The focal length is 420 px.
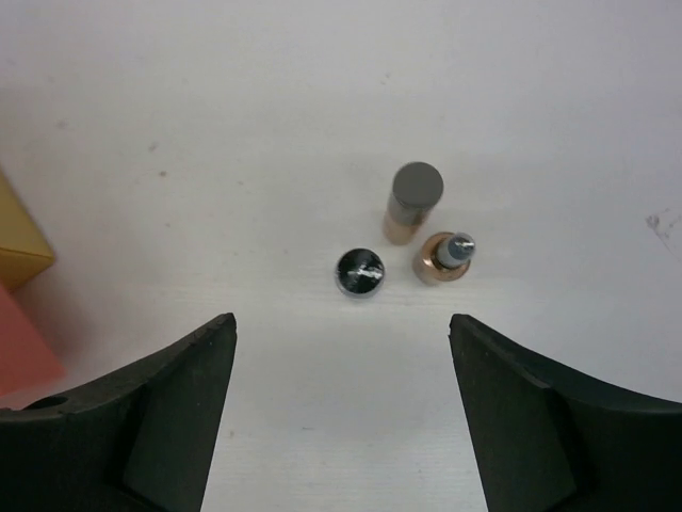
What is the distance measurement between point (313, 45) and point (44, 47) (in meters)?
0.251

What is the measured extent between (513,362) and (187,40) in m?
0.409

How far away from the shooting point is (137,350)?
0.350 meters

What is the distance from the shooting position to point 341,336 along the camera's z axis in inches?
13.70

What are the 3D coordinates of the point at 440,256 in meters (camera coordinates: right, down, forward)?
(0.063, -0.002, 0.282)

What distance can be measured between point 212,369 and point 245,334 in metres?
0.233

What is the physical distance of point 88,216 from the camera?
1.199 feet

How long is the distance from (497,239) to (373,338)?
0.440 feet

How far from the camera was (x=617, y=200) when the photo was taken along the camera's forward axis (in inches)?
14.06

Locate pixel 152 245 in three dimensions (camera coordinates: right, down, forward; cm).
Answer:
(-16.7, -1.1, 36.1)

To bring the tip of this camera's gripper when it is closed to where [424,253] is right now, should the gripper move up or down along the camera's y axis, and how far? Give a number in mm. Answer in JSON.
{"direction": "up", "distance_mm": 27}

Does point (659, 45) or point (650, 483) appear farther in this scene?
point (659, 45)

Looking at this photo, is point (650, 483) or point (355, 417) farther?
point (355, 417)

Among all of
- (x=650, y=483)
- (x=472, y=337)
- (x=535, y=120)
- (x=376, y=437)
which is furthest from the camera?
(x=535, y=120)

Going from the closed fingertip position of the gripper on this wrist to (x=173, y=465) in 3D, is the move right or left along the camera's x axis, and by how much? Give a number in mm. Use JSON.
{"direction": "left", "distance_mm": 38}

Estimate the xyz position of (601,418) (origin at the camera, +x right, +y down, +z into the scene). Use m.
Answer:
(0.038, 0.024, 0.061)

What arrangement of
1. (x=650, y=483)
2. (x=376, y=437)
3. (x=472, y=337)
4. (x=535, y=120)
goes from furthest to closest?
1. (x=535, y=120)
2. (x=376, y=437)
3. (x=472, y=337)
4. (x=650, y=483)

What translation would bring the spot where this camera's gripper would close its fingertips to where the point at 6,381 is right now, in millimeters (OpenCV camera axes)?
(-193, 47, 89)

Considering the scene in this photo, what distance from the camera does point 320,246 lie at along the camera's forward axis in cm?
35.7

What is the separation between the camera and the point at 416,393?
1.119ft

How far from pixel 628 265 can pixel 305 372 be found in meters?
0.286

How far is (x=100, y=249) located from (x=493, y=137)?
357 mm

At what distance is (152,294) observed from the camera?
14.00 inches

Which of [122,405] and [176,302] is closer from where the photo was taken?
[122,405]

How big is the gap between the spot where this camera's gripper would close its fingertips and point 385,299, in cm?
20.5

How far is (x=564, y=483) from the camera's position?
7.2cm

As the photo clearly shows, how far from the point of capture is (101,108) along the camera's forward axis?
37.7 cm
